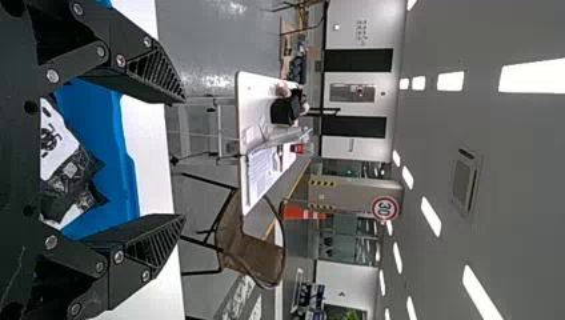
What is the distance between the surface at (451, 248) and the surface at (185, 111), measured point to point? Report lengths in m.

About 4.58 metres, straight-line.

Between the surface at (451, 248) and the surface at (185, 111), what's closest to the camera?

It looks like the surface at (185, 111) is nearer.

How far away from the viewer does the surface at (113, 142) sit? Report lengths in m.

Depth: 0.37 metres.

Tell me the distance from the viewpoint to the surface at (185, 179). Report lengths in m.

It's roughly 2.08 metres from the lens.

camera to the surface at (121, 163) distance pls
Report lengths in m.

The camera is 0.37 metres from the surface at (121, 163).

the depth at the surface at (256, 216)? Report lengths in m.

Approximately 4.03 metres.

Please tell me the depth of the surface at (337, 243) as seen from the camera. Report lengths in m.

That's 9.91 metres.

